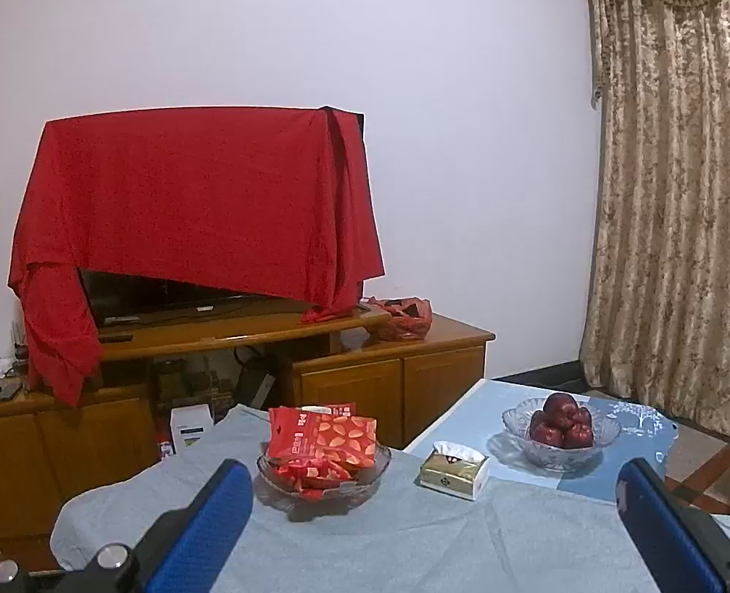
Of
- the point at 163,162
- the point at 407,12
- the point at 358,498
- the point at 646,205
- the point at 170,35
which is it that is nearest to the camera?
the point at 358,498

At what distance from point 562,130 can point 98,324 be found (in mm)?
2598

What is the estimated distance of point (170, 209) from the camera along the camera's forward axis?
4.318ft

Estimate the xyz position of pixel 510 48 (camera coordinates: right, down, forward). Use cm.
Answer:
(75.2, -142.5, 214.0)

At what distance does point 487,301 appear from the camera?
7.592 ft

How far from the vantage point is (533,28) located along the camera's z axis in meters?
2.19

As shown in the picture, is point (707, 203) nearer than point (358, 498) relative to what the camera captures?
No

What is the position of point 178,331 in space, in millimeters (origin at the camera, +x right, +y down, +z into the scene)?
(-583, 96, 1301)

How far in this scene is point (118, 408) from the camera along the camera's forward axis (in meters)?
1.21

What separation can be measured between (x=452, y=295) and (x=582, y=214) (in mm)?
1137

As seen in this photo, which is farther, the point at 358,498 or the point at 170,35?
the point at 170,35

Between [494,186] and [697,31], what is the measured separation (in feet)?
5.59

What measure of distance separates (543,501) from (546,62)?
2490 millimetres

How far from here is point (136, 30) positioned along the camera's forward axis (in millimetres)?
1353

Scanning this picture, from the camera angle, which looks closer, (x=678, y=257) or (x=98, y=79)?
(x=98, y=79)

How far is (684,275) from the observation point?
2.05 metres

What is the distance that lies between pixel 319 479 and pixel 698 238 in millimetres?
2382

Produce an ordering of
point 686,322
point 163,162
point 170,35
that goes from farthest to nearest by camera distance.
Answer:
point 686,322, point 170,35, point 163,162

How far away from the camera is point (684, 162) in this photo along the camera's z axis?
2001 millimetres

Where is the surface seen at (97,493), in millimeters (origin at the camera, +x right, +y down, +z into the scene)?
(-605, 399, 777)

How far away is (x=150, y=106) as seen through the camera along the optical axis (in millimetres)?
1453

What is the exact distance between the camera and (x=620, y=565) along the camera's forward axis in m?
0.53

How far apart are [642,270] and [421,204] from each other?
4.747 ft
